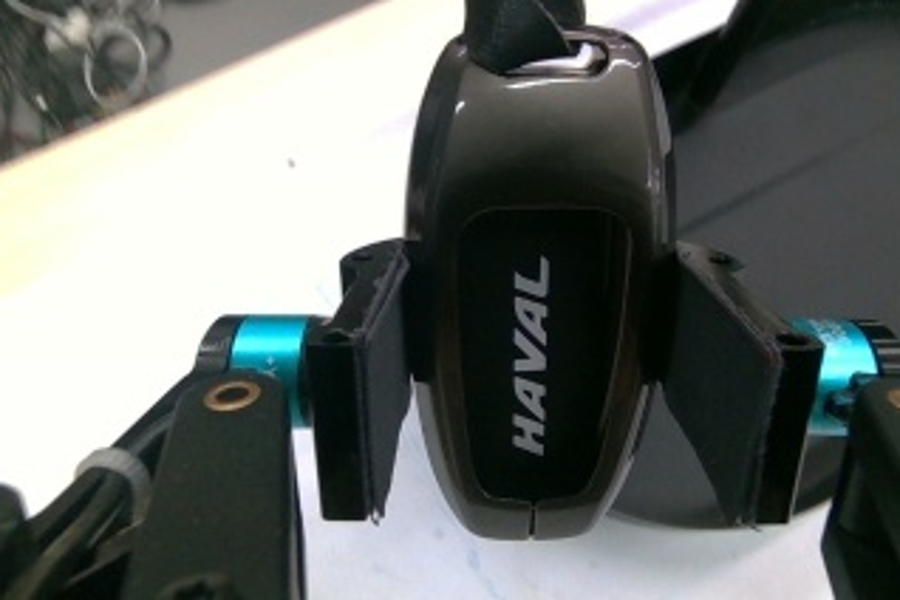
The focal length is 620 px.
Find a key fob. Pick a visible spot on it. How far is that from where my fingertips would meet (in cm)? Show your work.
Where the fingertips would meet: pixel (528, 301), depth ~ 11.4 cm
Key fob: pixel (536, 216), depth ~ 8.1 cm
Forward = object depth - fingertip depth = 8.1 - 11.4 = -3.3 cm
Right of the fingertips ~ -0.2 cm
Down from the fingertips ~ -1.3 cm
Total distance = sqrt(forward**2 + right**2 + down**2) = sqrt((-3.3)**2 + (-0.2)**2 + (-1.3)**2) = 3.6 cm
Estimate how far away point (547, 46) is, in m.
0.081
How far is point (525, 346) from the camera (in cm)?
8.7
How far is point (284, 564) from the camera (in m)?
0.047
